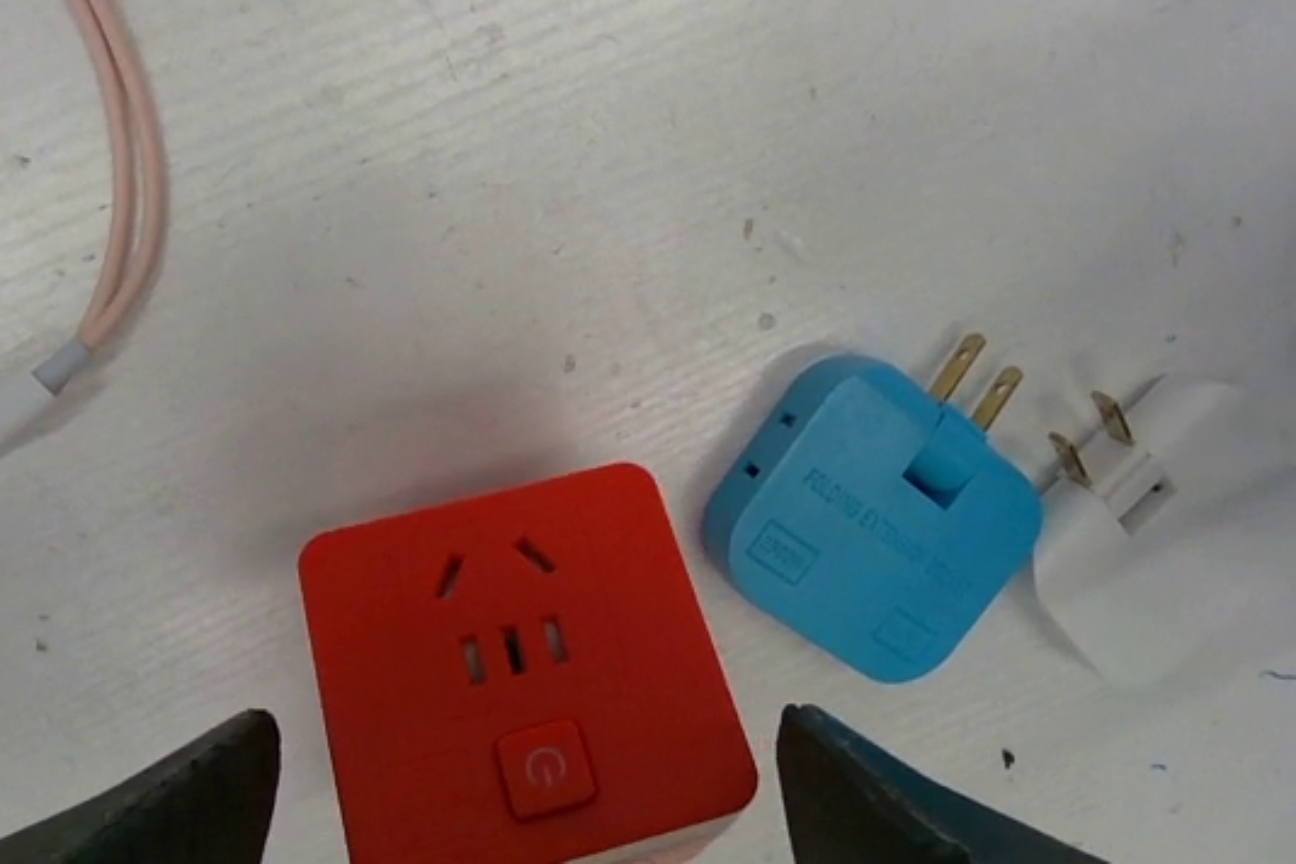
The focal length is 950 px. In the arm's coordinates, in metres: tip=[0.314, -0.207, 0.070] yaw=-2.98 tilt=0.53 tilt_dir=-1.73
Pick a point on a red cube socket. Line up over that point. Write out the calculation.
Red cube socket: at (532, 724)
Going straight down, the gripper lands at: (531, 717)
Error right in the picture ≈ -0.001 m
Error up in the picture ≈ 0.003 m
Picture right, in the arm's axes = (cos(yaw), sin(yaw)) = (cos(-2.98), sin(-2.98)) = (-0.987, -0.161)
Picture up, in the arm's axes = (-sin(yaw), cos(yaw)) = (0.161, -0.987)
Move = error right × picture right + error up × picture up = -0.001 × (-0.987, -0.161) + 0.003 × (0.161, -0.987) = (0.001, -0.003) m
New position = tip + move = (0.314, -0.207) + (0.001, -0.003) = (0.315, -0.210) m
Distance to move = √(0.001² + (-0.003)²) = 0.003 m
Lined up before moving (within 0.02 m)? 0.003 < 0.02, so yes
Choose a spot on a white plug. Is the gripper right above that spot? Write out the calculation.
White plug: at (1168, 510)
Going straight down, the gripper lands at: (531, 717)
Error right in the picture ≈ 0.162 m
Error up in the picture ≈ 0.011 m
Picture right, in the arm's axes = (cos(yaw), sin(yaw)) = (cos(-2.98), sin(-2.98)) = (-0.987, -0.161)
Picture up, in the arm's axes = (-sin(yaw), cos(yaw)) = (0.161, -0.987)
Move = error right × picture right + error up × picture up = 0.162 × (-0.987, -0.161) + 0.011 × (0.161, -0.987) = (-0.158, -0.037) m
New position = tip + move = (0.314, -0.207) + (-0.158, -0.037) = (0.156, -0.244) m
Distance to move = √((-0.158)² + (-0.037)²) = 0.162 m
Lined up (within 0.02 m)? 0.162 ≥ 0.02, so no
